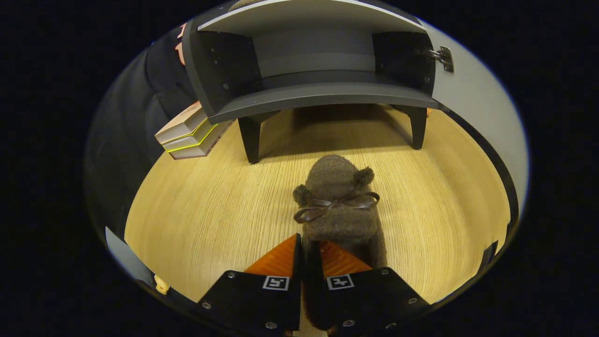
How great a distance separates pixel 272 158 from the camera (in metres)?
0.257

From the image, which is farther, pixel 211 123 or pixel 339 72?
pixel 339 72

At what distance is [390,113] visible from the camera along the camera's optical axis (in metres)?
0.325

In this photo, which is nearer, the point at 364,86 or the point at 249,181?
the point at 364,86

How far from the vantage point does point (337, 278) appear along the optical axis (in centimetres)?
6.3

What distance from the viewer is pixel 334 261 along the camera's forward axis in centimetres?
8.7

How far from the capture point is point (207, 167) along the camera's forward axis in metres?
0.273

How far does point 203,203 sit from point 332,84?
0.970ft

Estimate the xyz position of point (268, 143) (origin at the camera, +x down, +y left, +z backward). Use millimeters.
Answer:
(-71, 71, -292)

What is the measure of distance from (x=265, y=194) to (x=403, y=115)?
39.3cm

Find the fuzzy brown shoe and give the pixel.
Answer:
[338, 206]

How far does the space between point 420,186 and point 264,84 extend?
33.9cm

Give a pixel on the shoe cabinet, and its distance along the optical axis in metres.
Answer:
(313, 96), 0.154 metres

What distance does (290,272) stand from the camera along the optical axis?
7.8 cm

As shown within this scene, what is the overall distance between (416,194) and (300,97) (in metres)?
0.207

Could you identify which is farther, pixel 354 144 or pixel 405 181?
pixel 354 144

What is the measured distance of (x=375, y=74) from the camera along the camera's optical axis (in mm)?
269

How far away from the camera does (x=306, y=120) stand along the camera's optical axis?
0.338 m

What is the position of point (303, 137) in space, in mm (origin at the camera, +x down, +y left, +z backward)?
(-83, 1, -289)
